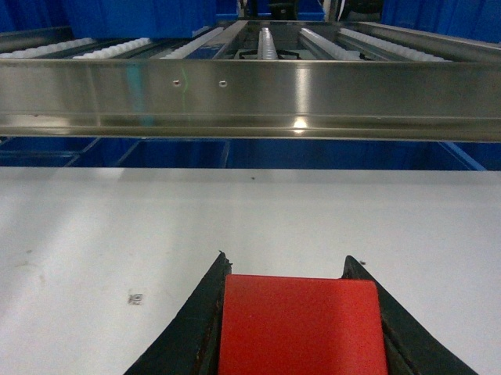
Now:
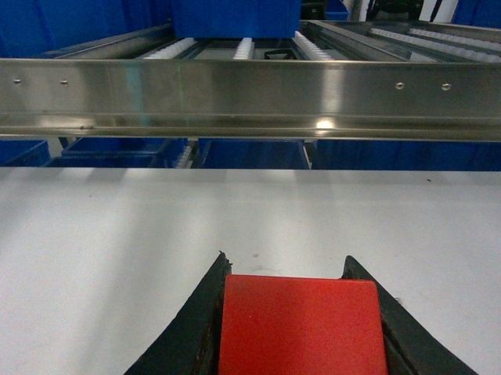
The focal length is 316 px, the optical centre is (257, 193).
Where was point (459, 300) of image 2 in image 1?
hidden
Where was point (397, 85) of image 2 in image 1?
[172, 83]
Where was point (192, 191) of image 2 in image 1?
[10, 189]
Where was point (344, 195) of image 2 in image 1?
[157, 193]
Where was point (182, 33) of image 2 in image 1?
[79, 33]
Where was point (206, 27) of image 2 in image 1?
[103, 27]
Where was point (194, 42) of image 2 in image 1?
[93, 41]
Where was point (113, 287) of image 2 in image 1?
out of view
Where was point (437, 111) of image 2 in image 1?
[224, 108]
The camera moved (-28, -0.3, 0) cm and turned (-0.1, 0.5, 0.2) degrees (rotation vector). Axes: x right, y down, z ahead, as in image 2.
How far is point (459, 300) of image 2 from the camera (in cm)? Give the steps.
Match in image 1: hidden, so can't triangulate
Depth by eye ≈ 33.8 cm
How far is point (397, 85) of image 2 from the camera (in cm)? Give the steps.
Match in image 1: (172, 83)
Lens distortion: small
Corrected for the turn = (172, 83) rotated by (0.1, -0.5, -0.2) degrees = (169, 82)
Disparity in x = 169 − 397 = -228 px
Pixels from centre = 169 − 257 = -88 px
Depth = (focal length × move right − pixels from centre × move ahead) ÷ disparity = (316 × (-28) − (-88) × 0) ÷ (-228) = (-8848 − 0) ÷ (-228) = -8848 ÷ (-228) = 38.8 cm
